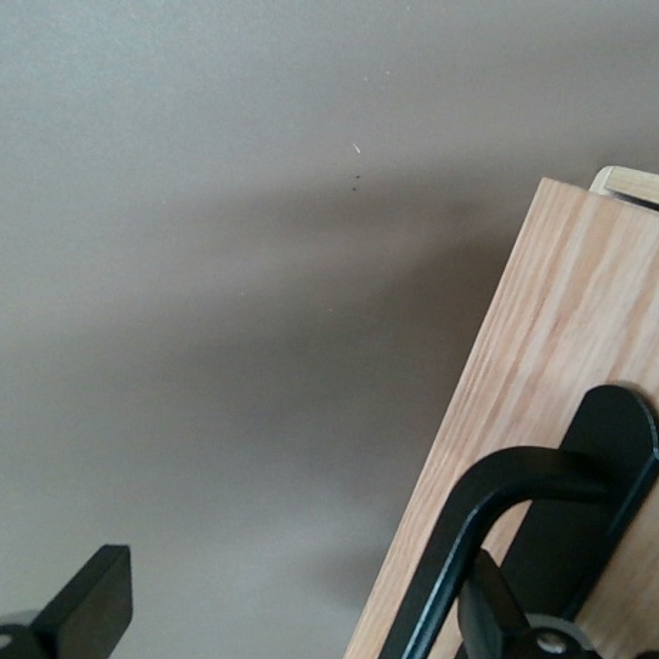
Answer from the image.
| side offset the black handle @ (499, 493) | 5.2 cm right |
